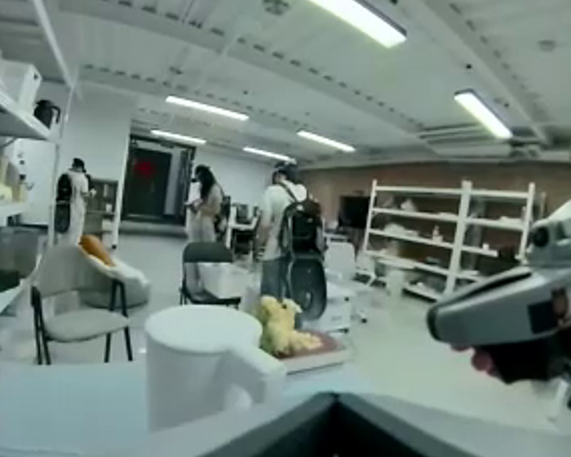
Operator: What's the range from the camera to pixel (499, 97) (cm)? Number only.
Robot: 289.8
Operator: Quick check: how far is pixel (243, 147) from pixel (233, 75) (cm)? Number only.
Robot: 154.5
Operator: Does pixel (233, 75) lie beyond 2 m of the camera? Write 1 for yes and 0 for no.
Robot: 1
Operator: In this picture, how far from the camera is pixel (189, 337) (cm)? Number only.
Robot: 29.9
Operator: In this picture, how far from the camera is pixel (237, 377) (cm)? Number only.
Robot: 27.3
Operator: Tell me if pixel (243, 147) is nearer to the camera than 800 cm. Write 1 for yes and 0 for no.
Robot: 1
